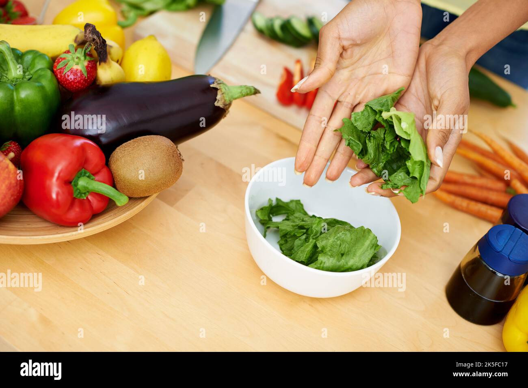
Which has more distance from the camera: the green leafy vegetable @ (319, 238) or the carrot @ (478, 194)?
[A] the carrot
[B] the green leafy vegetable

A

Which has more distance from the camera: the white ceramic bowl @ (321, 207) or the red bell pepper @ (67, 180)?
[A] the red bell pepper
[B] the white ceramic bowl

B

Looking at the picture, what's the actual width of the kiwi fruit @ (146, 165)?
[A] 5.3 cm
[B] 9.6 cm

A

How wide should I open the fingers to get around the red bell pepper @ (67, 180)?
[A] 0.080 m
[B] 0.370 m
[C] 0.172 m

A

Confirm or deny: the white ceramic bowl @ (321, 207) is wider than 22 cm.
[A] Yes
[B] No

B

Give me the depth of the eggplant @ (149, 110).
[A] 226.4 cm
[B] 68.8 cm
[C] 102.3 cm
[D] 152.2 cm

B

